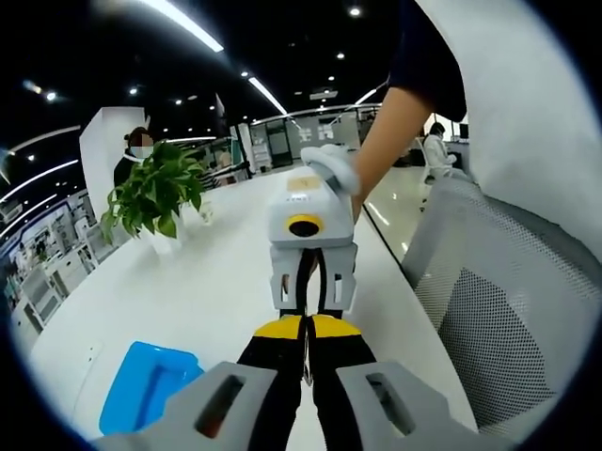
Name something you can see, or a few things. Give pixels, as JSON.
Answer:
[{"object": "blue container", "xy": [146, 387]}]

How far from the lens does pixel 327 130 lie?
5187 mm

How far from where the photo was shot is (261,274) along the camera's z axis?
36.8 centimetres

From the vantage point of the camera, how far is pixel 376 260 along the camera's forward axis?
0.34m

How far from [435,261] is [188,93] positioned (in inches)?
178.14

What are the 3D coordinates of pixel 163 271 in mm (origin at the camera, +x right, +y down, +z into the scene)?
(-390, 123, 435)

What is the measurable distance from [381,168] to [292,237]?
0.16 metres

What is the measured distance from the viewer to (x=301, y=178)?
0.15m

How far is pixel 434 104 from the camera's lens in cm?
20.4

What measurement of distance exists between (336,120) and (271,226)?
588.1cm

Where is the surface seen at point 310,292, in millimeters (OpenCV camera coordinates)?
(9, 105, 301)

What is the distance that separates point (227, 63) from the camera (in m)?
2.40

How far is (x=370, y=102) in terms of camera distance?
493.5 cm

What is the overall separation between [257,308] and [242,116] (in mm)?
5669

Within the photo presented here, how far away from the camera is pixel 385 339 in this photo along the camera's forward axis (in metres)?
0.19

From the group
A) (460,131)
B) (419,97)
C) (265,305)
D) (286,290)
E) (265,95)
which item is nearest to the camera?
(286,290)

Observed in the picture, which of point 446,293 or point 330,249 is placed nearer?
point 330,249

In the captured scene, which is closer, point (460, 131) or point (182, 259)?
point (182, 259)
